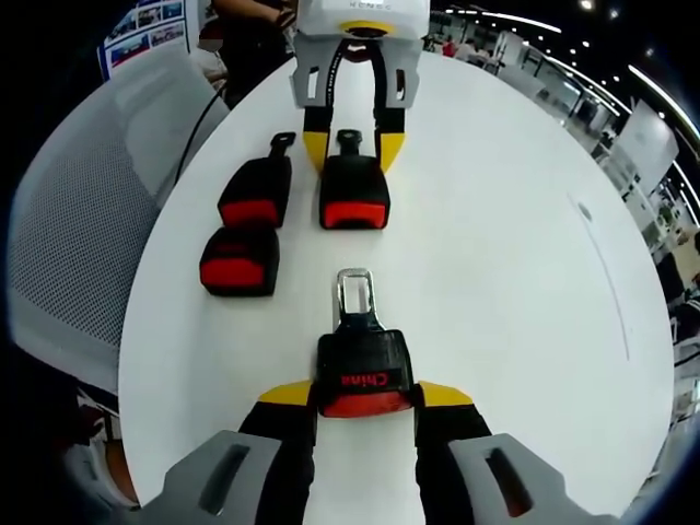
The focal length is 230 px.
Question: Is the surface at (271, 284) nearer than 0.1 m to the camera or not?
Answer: no

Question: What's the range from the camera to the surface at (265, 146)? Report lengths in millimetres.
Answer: 238

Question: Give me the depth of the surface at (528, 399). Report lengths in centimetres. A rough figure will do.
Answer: 13

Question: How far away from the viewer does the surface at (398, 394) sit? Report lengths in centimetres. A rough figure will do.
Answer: 10

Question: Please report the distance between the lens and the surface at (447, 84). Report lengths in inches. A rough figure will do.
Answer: 19

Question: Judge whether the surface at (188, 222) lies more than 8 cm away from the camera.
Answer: yes

